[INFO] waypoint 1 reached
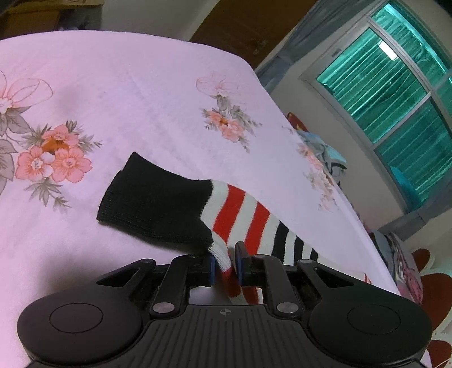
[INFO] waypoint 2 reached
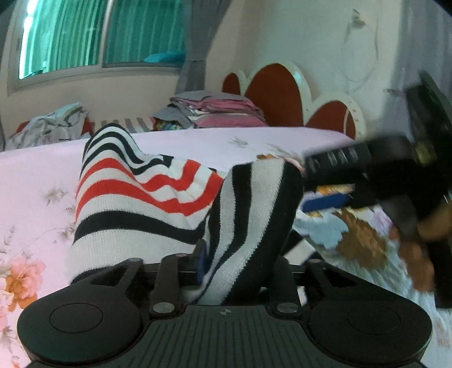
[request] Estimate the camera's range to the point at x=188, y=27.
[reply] I'd estimate 1.300 m.
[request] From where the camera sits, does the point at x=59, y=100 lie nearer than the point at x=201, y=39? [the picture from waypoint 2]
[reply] yes
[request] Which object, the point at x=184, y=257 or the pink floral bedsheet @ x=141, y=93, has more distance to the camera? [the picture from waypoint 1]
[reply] The pink floral bedsheet @ x=141, y=93 sits farther back.
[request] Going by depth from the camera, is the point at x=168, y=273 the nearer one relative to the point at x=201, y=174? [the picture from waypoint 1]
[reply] yes
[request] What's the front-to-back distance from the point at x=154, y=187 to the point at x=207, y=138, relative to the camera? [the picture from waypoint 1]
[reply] Estimated 0.074 m.
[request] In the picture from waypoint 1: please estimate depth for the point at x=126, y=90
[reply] 0.159 m from the camera.
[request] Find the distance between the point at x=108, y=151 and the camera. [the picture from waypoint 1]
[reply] 0.118 m, roughly.
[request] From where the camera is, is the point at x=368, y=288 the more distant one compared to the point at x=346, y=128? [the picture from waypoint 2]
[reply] no
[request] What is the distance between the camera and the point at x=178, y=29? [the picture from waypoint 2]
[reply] I'd estimate 1.437 m.
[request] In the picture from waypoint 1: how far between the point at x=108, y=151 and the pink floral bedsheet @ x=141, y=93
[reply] roughly 0.084 m
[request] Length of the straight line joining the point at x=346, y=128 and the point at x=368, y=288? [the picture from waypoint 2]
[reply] I get 1.102 m.
